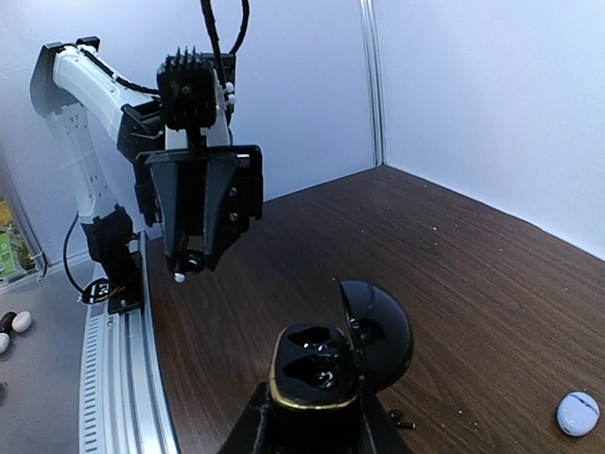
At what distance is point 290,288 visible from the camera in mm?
491

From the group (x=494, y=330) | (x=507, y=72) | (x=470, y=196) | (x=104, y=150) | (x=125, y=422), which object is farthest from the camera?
(x=470, y=196)

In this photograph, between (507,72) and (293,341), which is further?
(507,72)

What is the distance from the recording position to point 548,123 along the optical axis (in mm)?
468

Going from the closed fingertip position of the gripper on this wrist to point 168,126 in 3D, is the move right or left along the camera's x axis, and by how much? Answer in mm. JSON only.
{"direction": "left", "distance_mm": 94}

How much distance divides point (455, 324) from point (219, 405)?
309 mm

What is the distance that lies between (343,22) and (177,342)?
34.29 inches

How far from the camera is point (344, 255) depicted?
21.82 inches

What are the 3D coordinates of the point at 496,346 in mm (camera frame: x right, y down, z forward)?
(235, 151, 329)

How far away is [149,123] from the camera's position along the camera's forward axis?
295mm

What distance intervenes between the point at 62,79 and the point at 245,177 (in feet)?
1.08

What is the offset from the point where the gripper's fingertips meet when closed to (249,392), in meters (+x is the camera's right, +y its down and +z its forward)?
(-0.068, 0.138, 0.237)

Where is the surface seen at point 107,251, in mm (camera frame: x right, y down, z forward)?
(-345, 45, 479)

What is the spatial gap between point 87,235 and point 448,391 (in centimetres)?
58.0

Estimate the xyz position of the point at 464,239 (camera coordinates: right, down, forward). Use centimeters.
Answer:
(29.2, 2.8, 54.4)

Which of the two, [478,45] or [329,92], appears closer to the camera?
[478,45]

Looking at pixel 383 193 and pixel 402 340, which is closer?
pixel 402 340

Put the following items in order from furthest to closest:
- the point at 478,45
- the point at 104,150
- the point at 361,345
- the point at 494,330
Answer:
the point at 104,150, the point at 478,45, the point at 494,330, the point at 361,345

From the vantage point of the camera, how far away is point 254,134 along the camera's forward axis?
788mm

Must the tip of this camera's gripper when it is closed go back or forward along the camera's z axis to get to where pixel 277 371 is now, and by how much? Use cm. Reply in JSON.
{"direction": "back", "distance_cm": 1.8}

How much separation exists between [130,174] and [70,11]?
1.387 feet

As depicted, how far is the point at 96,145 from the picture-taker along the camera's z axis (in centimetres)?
60.9

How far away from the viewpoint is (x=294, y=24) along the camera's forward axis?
0.72 m

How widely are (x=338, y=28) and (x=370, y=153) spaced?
39.9 centimetres

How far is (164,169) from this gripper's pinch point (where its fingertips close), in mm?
171

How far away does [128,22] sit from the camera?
53.5 cm

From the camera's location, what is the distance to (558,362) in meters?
0.28
